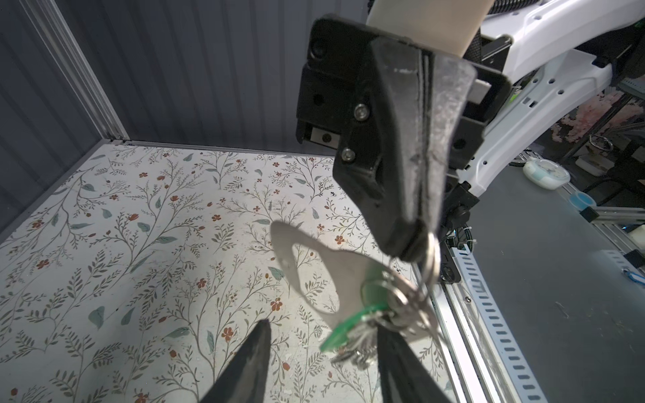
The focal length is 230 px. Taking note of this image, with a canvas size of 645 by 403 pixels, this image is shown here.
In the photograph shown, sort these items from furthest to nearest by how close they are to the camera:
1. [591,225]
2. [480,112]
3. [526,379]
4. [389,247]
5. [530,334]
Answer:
[591,225], [530,334], [526,379], [480,112], [389,247]

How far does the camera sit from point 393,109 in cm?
7.7

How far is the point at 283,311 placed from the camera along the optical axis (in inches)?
13.88

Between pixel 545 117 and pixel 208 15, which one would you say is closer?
pixel 545 117

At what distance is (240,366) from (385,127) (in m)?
0.085

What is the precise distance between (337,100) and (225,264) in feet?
1.173

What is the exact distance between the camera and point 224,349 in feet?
1.023

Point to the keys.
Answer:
(352, 350)

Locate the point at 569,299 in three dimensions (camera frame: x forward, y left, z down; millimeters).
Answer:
(421, -461, 169)

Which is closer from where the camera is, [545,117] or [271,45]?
[545,117]

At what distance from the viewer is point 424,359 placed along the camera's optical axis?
0.331m

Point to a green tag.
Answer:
(343, 329)

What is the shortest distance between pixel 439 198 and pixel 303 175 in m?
0.512

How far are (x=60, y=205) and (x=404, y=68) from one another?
2.090 ft

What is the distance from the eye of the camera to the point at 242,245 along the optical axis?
1.378 feet

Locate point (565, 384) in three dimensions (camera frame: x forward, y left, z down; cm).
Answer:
(32.9, -35.5, 24.9)

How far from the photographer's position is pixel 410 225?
0.197 feet

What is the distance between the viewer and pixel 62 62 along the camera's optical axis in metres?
0.486

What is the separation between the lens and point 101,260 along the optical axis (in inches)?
14.68
